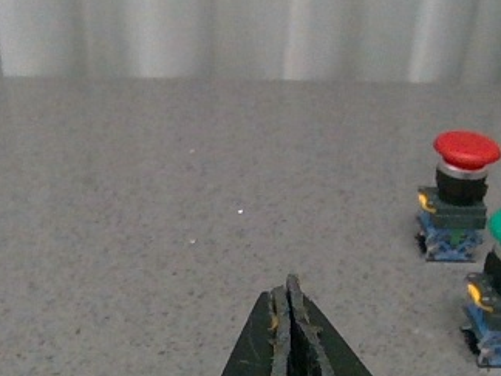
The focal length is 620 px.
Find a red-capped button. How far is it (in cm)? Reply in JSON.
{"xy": [466, 149], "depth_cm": 35.7}
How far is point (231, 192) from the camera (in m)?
0.46
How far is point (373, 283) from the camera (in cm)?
36.5
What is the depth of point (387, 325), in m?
0.33
